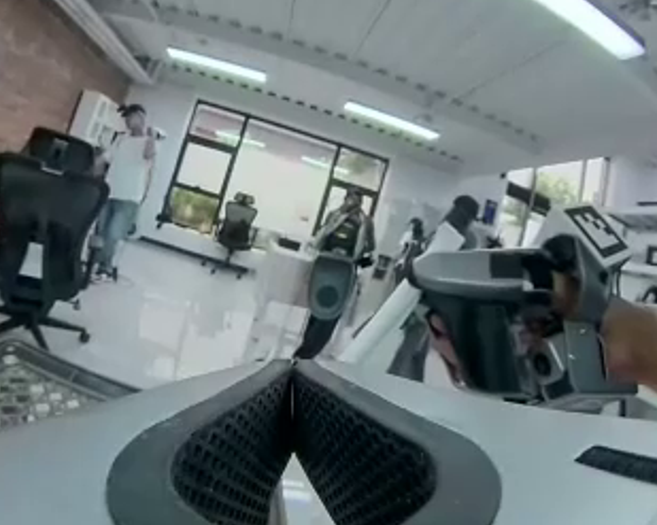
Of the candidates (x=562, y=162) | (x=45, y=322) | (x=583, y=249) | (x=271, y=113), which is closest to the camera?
(x=583, y=249)

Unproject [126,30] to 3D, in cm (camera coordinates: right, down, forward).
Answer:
(-268.8, -307.4, 310.0)

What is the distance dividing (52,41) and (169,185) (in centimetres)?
267.6

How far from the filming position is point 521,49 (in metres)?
2.178

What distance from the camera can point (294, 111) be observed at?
4814 millimetres

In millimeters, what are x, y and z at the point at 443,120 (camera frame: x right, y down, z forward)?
(1506, -1765, 3783)

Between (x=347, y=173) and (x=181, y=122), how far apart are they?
9.325 feet

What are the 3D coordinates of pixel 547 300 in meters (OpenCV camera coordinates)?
(0.161, 0.032, 0.222)

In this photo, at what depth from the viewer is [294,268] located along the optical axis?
8.809 ft

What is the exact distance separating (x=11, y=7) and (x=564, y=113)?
565.0cm

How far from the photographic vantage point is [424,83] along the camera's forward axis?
3.248 m

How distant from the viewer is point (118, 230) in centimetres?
251.3

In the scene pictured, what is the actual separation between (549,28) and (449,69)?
112.1 cm

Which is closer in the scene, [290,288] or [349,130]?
[290,288]

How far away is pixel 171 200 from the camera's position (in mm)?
4608

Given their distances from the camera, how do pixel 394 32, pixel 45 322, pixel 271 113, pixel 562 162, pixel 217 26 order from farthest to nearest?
pixel 271 113
pixel 562 162
pixel 217 26
pixel 394 32
pixel 45 322

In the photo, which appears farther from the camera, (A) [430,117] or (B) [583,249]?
(A) [430,117]

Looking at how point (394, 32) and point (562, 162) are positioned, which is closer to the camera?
point (394, 32)

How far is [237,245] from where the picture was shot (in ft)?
15.738

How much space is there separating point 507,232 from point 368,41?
15.793 ft

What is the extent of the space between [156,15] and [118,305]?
9.910 ft

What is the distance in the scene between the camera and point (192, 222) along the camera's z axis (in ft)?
15.527

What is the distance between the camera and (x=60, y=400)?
1.556 feet
